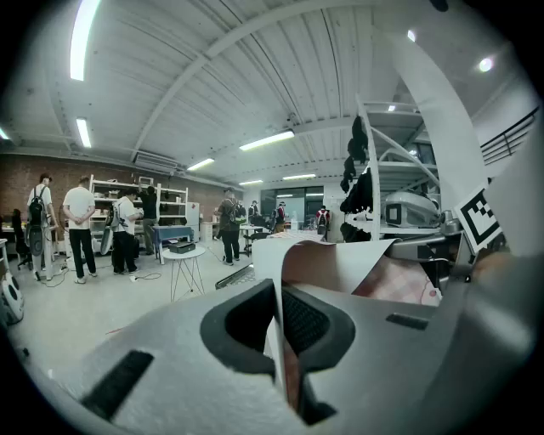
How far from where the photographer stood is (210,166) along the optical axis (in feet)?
13.30

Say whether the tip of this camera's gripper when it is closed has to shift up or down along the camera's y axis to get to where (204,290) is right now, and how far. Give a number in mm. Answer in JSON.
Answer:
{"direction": "down", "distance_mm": 988}

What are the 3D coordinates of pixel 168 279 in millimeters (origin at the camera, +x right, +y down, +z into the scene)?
(-1683, 1037, 1623)

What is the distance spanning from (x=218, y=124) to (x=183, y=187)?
9.568 ft

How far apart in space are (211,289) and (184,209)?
3.26 m

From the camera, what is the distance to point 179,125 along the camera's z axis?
71.59 inches

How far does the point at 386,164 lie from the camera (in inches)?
22.42

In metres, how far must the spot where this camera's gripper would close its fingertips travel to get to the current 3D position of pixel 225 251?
2.65

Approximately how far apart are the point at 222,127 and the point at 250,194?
11.984ft

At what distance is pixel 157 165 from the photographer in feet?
8.98

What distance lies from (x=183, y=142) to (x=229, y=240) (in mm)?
2547

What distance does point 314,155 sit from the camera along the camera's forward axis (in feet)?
10.69

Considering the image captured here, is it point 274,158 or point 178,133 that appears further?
point 274,158

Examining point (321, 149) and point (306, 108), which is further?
point (321, 149)

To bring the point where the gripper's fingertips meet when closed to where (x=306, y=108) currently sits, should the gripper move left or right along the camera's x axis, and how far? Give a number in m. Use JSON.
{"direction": "right", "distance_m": 0.542}

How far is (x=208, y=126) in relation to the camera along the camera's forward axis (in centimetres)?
200.9

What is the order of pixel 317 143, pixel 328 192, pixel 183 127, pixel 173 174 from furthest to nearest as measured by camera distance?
pixel 328 192 → pixel 173 174 → pixel 317 143 → pixel 183 127

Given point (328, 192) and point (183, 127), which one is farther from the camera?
point (328, 192)

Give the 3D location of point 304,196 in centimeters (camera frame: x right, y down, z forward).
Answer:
(137.3, -83.8, 516.4)

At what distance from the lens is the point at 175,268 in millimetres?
2025

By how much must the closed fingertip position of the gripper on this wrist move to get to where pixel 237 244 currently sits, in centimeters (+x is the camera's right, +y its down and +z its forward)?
(-75.1, 54.7, 257.8)

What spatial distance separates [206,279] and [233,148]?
2.85 metres

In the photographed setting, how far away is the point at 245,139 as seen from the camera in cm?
258.9

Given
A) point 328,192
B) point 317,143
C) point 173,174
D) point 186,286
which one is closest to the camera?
point 186,286

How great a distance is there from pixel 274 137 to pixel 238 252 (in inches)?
95.39

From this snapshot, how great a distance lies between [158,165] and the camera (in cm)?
275.0

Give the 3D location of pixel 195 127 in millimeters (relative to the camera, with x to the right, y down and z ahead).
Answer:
(-1482, -1762, 1973)
